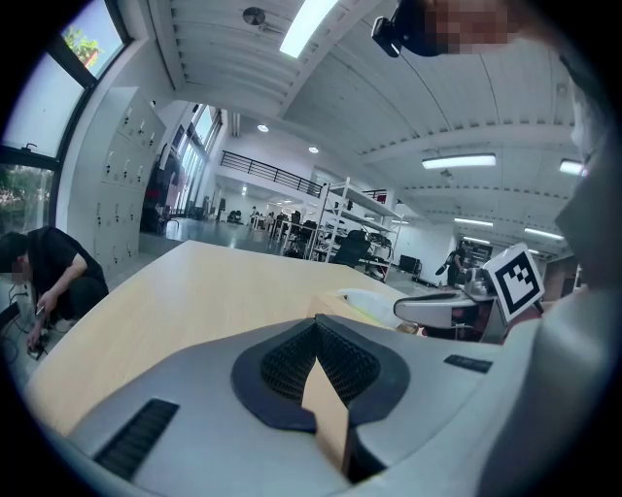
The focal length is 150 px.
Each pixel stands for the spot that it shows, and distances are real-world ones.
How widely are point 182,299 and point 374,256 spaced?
129.60 inches

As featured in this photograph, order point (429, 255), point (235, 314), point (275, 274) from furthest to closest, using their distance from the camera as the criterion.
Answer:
point (429, 255) > point (275, 274) > point (235, 314)

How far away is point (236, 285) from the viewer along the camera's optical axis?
352 mm

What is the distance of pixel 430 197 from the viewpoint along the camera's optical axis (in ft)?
11.173

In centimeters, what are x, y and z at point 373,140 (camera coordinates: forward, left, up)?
(214.5, -106.8, 191.1)

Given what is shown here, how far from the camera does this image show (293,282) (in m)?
0.495

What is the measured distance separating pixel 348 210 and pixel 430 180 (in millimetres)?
2265

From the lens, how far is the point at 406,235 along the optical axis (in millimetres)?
5333

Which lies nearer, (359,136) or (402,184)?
(359,136)

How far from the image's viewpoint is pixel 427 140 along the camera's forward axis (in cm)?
156.4

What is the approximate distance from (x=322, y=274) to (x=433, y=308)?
586mm

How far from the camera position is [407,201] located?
383.3 centimetres

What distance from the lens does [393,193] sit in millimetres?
3437

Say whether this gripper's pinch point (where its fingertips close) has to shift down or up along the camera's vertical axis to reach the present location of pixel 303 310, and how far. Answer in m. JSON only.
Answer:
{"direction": "down", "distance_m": 0.099}

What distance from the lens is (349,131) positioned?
2102 millimetres

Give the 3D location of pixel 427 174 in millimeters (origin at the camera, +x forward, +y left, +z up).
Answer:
(2521, -2475, 1609)

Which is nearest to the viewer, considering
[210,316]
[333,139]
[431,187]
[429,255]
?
[210,316]

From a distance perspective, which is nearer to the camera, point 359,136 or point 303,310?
point 303,310

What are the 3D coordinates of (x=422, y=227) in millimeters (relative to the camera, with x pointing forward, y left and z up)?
(4944, -4258, 797)

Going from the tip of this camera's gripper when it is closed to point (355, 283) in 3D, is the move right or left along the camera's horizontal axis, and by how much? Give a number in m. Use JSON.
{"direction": "right", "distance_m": 0.191}

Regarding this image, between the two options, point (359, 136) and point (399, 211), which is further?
point (399, 211)

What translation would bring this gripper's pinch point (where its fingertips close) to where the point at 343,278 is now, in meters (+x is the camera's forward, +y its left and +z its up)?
(0.618, -0.146, -0.100)

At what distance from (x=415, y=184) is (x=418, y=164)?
95.8cm

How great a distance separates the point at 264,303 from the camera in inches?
12.61

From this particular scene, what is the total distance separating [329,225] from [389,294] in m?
2.047

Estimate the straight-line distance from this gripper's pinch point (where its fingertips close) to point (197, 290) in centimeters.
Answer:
30.4

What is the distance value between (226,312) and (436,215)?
611.7cm
